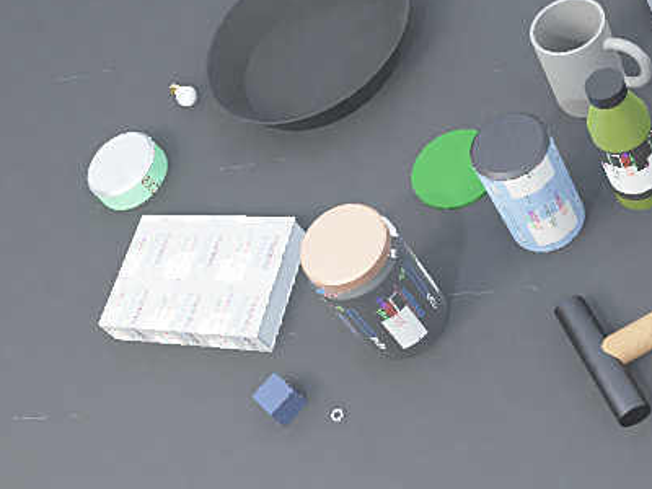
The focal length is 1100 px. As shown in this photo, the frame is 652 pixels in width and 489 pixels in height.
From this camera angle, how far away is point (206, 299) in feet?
3.418

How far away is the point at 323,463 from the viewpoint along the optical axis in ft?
3.065

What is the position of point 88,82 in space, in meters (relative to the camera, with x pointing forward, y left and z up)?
(1.347, 0.291, 0.199)

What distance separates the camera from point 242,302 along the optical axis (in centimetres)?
102.1

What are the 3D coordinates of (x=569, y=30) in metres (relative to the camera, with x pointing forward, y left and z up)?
(0.991, -0.222, 0.196)

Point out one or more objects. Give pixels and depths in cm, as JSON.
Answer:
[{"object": "mug", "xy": [576, 66], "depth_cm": 94.0}, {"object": "coaster", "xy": [447, 171], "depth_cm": 103.2}]

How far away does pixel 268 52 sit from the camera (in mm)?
1228

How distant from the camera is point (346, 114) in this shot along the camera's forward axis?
1.126 meters

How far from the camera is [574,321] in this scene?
87.1 cm

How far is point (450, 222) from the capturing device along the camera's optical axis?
1.005 meters

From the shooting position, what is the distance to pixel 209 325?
102.4 cm
